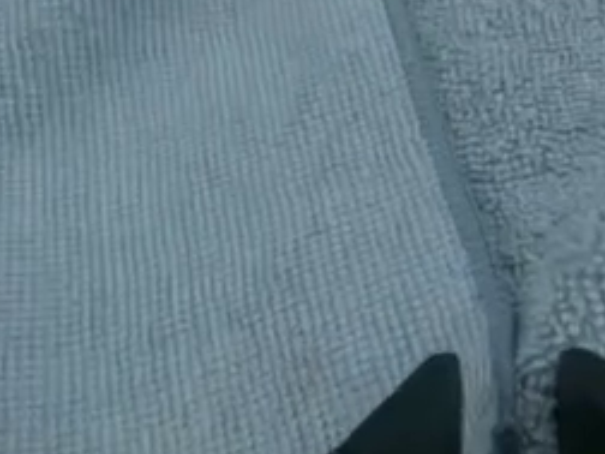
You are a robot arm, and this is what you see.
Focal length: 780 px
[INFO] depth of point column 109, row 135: 17 centimeters
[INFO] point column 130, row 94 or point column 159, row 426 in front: Point column 159, row 426
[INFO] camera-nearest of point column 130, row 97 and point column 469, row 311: Point column 469, row 311
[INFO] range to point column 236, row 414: 13 centimeters
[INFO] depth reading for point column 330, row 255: 14 centimeters
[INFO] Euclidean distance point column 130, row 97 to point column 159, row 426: 7 centimeters
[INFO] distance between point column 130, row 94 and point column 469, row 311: 9 centimeters
